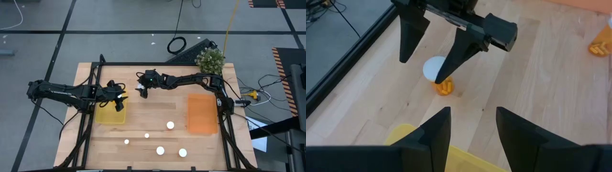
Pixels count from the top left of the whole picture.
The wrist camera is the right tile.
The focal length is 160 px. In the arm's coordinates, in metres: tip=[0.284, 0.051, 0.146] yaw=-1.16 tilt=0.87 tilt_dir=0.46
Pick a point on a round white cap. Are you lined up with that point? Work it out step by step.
Round white cap: pixel (432, 68)
Where the gripper would land, going straight down: (473, 148)
Gap right in the image ~ -0.058 m
Gap up in the image ~ 0.107 m
Image right, in the arm's axes = (cos(yaw), sin(yaw)) = (cos(-1.16), sin(-1.16)) = (0.399, -0.917)
Image up, in the arm's axes = (-sin(yaw), cos(yaw)) = (0.917, 0.399)
Move = gap right * image right + gap up * image up = -0.058 * (0.399, -0.917) + 0.107 * (0.917, 0.399) = (0.075, 0.096) m
New position = tip + move = (0.284, 0.051) + (0.075, 0.096) = (0.359, 0.147) m
Length of the move = sqrt(0.075**2 + 0.096**2) = 0.122 m
Lined up (within 0.02 m)? 0.122 >= 0.02, so no
